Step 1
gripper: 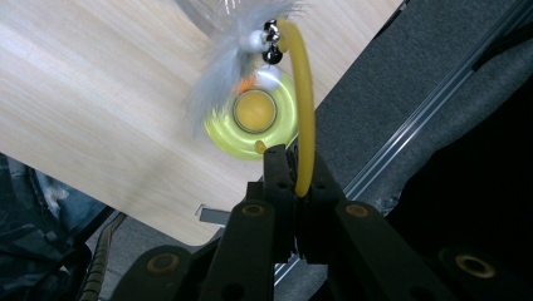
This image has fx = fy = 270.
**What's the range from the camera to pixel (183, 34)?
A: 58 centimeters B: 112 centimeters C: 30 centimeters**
C

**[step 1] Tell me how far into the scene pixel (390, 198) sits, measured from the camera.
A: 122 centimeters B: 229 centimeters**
A

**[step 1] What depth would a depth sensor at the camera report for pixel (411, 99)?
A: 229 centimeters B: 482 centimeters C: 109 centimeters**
C

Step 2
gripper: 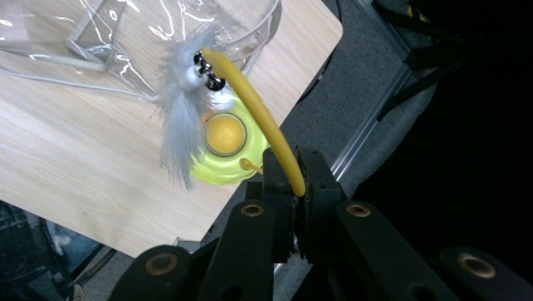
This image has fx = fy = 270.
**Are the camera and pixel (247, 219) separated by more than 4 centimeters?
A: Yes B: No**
A

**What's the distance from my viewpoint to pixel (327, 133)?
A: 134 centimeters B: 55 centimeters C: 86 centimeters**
A

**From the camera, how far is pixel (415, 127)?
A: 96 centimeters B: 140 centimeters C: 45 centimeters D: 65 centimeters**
B

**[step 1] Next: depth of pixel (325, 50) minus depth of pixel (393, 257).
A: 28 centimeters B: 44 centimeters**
A

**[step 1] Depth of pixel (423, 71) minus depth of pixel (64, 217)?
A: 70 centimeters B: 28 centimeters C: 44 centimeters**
A

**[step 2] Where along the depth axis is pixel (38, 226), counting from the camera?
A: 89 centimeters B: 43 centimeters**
B

